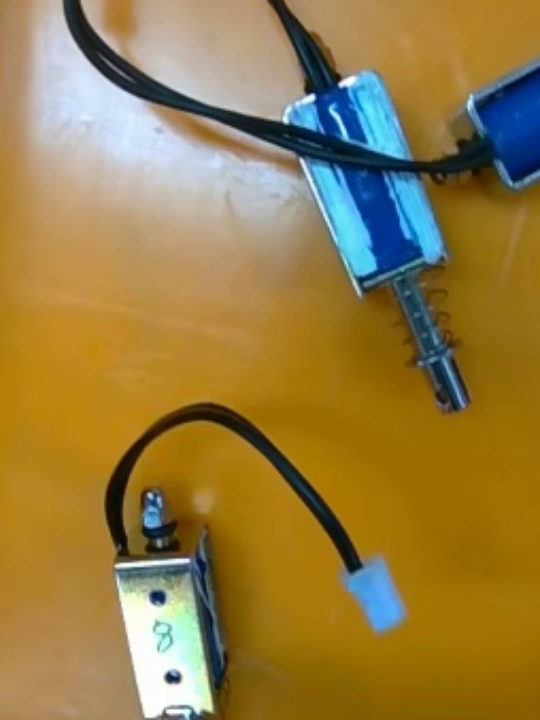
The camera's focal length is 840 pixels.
Has pixel x=268, y=455 got more than 0.063 m of space between it and the camera? Answer: Yes
How far away does pixel x=453, y=41 sit from the point where this was shot, in metres? Answer: The camera sees pixel x=453, y=41 at a depth of 0.134 m.
For the log: distance between pixel x=453, y=41 and pixel x=390, y=485, in metres? Answer: Measured point to point, pixel x=453, y=41 and pixel x=390, y=485 are 0.074 m apart.
Looking at this photo, what's the depth of pixel x=473, y=311, in metres? Answer: The camera's distance to pixel x=473, y=311 comes out to 0.139 m.
Could you work out the distance between pixel x=268, y=455 and pixel x=492, y=485, in metres? Answer: Pixel x=268, y=455 and pixel x=492, y=485 sit about 0.039 m from each other.
